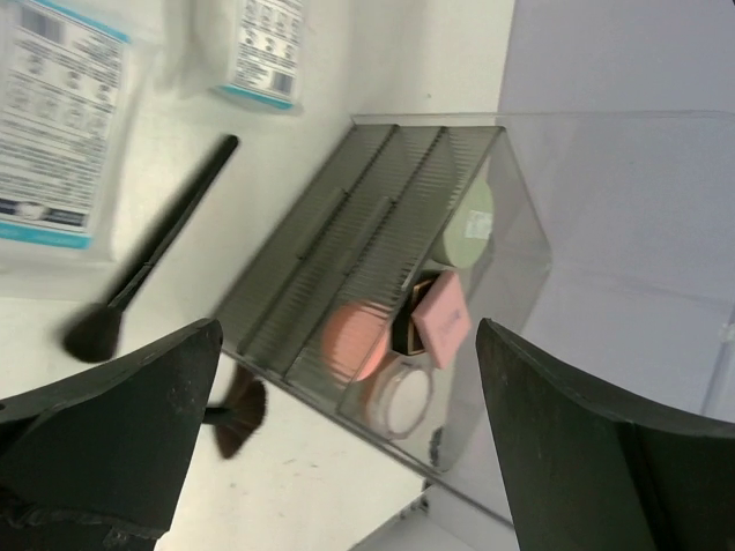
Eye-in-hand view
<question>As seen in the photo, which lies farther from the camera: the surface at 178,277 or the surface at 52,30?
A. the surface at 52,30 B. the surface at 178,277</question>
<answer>B</answer>
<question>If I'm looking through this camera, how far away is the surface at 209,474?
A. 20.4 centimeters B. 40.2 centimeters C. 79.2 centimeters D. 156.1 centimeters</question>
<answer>B</answer>
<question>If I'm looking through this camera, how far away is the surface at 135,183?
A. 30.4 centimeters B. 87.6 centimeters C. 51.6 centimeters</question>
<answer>A</answer>
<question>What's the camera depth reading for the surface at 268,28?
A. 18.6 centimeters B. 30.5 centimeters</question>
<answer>B</answer>
